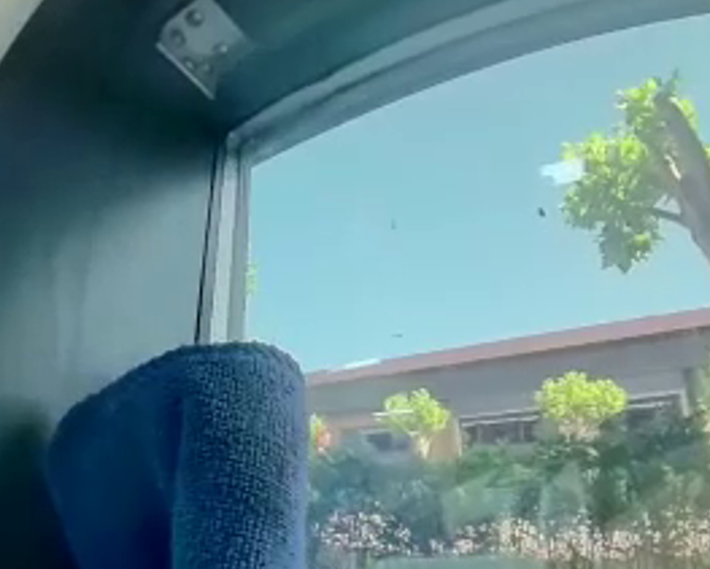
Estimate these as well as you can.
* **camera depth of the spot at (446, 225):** 189 millimetres
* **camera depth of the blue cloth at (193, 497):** 74 millimetres
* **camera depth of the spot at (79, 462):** 83 millimetres
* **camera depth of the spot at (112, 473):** 83 millimetres
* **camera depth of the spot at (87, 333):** 113 millimetres
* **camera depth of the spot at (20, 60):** 114 millimetres
